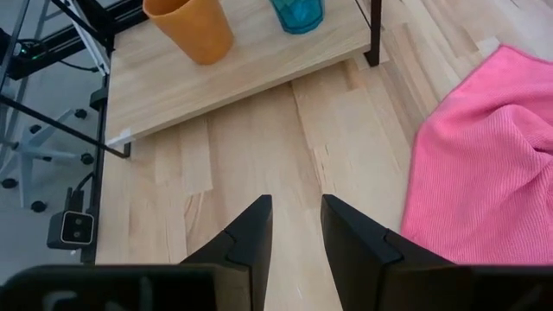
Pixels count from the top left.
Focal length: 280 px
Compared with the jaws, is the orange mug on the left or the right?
left
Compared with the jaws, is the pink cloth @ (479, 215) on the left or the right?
right
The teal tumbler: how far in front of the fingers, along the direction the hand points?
0.293 m
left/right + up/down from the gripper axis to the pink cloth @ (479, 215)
0.183 m right, then 0.087 m down
